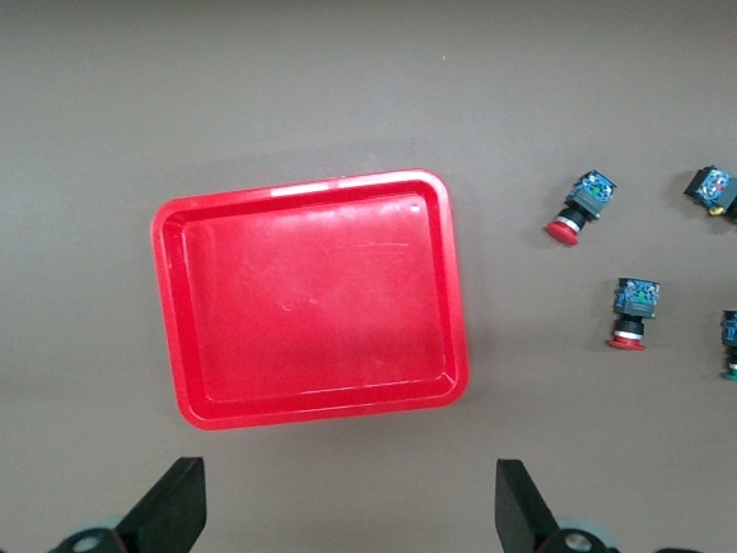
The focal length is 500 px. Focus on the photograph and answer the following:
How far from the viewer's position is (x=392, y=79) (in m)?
0.554

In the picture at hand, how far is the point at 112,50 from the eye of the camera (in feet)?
1.871

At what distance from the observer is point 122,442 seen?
23.70 inches

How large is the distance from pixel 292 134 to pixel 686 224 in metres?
0.460

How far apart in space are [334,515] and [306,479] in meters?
0.056

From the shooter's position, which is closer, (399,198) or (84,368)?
(399,198)

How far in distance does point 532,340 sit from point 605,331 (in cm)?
8.4

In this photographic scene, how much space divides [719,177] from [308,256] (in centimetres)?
45.6

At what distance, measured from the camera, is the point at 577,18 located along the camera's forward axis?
537mm

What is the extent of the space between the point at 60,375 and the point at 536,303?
22.58 inches

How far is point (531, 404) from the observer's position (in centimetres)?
56.9

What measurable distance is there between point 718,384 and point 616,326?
147 millimetres

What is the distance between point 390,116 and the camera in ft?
1.827

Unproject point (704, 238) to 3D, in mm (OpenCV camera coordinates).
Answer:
(382, -43, 546)

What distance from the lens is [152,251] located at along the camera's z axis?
58.4cm

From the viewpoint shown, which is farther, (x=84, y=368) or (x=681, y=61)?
(x=84, y=368)

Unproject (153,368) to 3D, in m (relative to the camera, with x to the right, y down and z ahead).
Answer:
(-0.257, 0.110, 0.593)

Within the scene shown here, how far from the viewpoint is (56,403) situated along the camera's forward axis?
0.603 meters

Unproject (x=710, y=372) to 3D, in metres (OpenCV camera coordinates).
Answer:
(0.398, 0.112, 0.555)

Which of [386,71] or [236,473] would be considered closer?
[386,71]

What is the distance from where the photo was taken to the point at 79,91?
57.6cm
